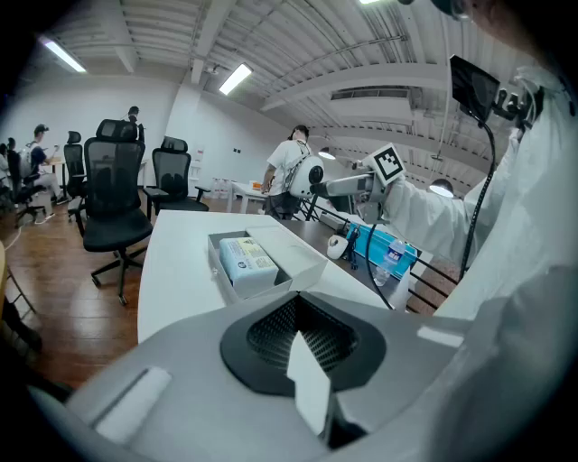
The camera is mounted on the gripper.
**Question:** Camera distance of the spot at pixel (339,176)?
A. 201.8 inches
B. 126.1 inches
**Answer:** A

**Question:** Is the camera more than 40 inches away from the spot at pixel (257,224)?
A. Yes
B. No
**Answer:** B

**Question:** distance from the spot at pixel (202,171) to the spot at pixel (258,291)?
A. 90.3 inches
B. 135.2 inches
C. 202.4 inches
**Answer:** B

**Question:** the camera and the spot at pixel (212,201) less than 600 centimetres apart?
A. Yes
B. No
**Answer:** A

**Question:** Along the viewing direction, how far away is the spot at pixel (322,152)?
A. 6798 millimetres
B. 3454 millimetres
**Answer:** B

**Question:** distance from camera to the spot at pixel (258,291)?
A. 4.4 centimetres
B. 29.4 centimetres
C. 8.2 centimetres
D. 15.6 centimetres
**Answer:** B

